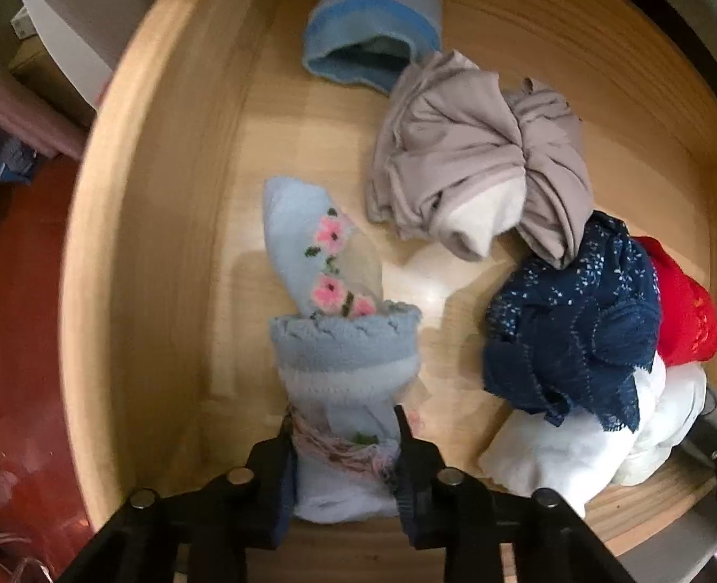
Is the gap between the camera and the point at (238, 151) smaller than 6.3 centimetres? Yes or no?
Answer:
no
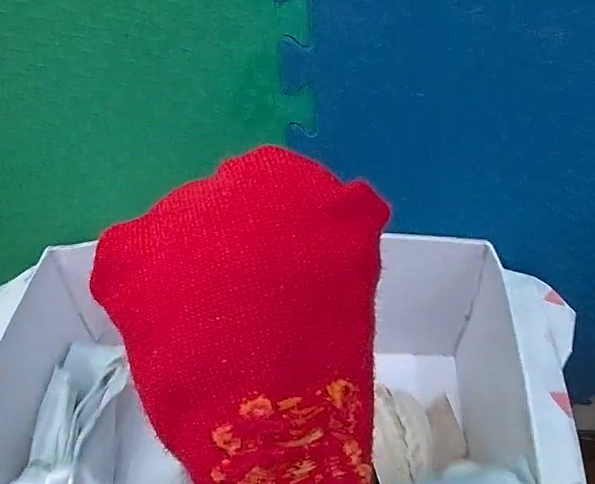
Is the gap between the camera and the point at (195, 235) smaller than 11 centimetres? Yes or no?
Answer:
yes
